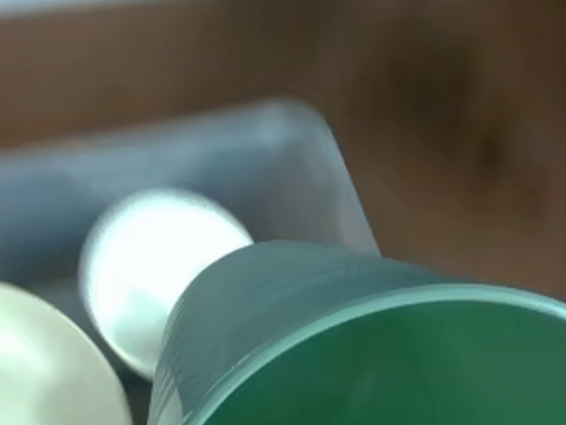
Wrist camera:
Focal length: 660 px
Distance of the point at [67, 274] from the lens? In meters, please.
0.462
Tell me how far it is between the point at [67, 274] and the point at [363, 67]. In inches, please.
13.7
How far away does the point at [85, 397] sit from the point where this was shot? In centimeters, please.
39.6
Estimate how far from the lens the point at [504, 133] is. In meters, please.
0.675
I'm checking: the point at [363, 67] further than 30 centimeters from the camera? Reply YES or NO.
YES
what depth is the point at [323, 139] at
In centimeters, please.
42.9
